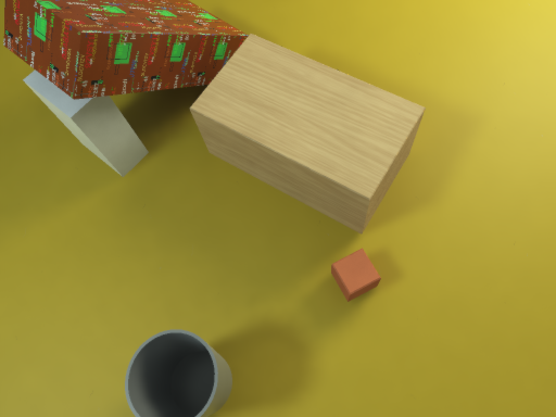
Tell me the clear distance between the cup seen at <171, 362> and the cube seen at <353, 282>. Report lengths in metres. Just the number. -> 0.104
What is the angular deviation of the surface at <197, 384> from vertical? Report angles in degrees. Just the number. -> 90
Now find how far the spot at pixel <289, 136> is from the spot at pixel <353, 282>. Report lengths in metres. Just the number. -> 0.121
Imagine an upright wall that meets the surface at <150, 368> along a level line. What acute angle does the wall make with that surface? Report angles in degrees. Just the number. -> 4
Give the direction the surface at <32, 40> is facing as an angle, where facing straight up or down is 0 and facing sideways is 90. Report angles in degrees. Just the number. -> 49
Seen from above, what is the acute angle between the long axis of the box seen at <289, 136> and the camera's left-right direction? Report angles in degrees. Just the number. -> 32
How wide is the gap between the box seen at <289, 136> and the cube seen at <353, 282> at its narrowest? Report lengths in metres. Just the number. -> 0.021
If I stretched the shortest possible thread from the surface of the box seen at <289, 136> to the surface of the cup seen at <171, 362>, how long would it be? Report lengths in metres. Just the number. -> 0.139
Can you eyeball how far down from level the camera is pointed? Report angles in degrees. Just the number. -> 66
